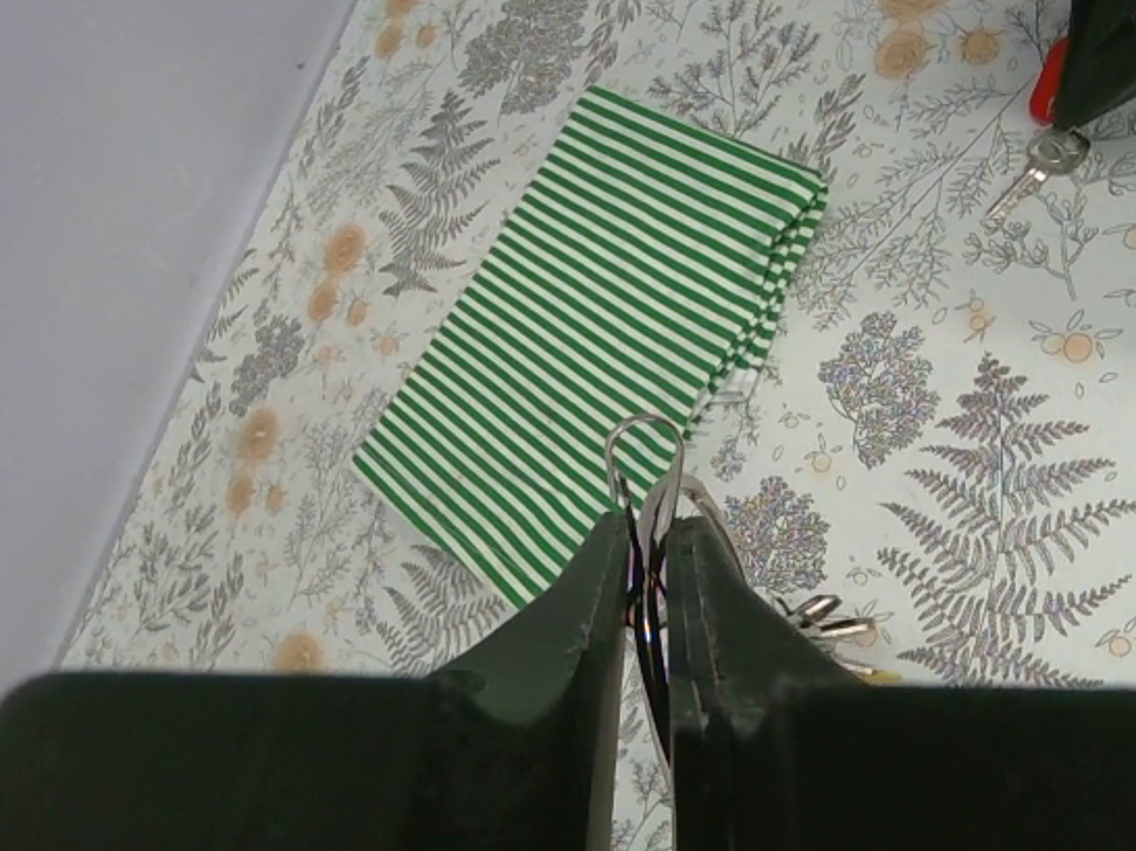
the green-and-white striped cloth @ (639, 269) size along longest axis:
26.1 cm.
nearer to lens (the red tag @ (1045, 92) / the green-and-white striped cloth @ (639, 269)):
The red tag.
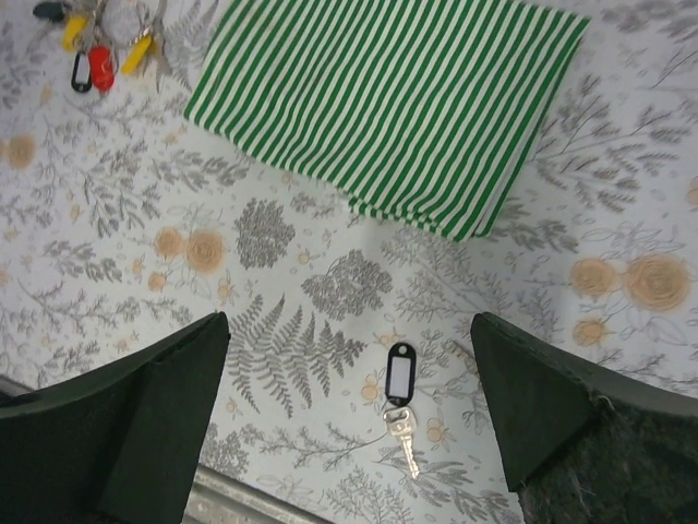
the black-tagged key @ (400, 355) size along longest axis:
4.8 cm.
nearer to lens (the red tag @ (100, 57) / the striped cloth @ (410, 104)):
The striped cloth.
